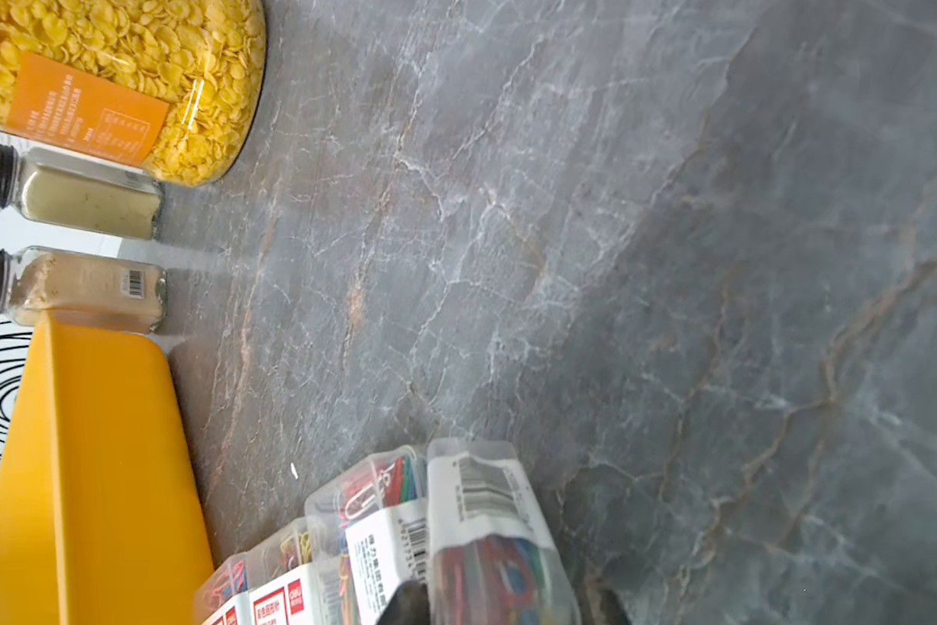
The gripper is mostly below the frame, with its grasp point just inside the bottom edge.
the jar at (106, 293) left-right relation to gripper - left
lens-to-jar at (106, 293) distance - 14.5 inches
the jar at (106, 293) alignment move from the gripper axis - 11.3 inches left, 2.5 inches down
